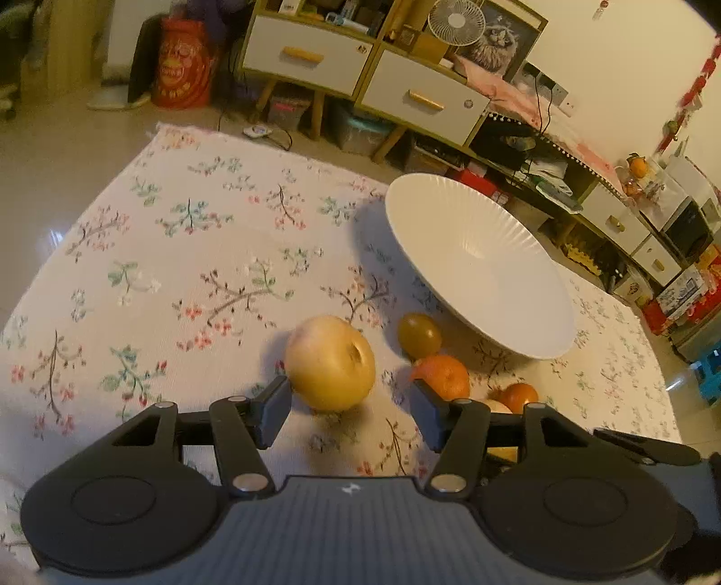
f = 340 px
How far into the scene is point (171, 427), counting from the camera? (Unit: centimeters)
7.8 centimeters, roughly.
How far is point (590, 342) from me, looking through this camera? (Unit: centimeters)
Point (590, 342) sits about 32.1 centimeters away.
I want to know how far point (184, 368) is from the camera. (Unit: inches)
Point (184, 368) sits about 6.3 inches away.
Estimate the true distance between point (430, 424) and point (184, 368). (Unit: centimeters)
Approximately 12.7 centimeters.
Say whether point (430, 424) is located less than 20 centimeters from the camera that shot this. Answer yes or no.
yes
